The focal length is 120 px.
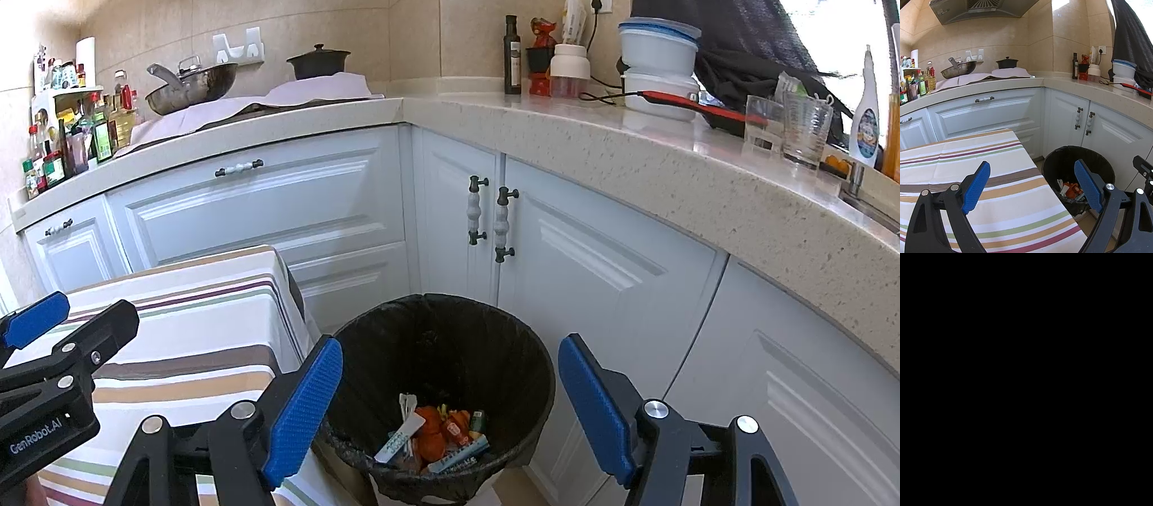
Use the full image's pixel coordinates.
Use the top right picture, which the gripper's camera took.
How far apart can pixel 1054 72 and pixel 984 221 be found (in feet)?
3.191

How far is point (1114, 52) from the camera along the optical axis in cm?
65.9

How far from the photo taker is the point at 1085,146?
0.567 metres

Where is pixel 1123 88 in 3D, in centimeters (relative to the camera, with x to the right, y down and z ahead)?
(60.4, -25.0, 53.8)

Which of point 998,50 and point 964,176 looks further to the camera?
point 998,50

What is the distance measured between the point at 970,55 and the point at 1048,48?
0.724m

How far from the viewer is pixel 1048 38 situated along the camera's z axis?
782mm

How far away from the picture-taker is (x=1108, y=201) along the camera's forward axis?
0.163 ft

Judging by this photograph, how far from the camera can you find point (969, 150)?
368 mm

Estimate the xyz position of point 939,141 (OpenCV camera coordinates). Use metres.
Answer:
(-0.612, 0.094, 0.665)

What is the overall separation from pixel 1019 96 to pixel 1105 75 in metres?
0.784

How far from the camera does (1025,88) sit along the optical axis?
0.769 metres

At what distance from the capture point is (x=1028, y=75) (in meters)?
0.816

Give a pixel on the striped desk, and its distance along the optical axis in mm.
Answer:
[956,155], 337 mm

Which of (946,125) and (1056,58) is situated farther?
(1056,58)

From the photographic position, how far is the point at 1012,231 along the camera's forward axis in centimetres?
14.7

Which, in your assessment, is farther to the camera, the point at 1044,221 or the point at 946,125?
the point at 946,125

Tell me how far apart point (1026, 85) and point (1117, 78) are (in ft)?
2.050
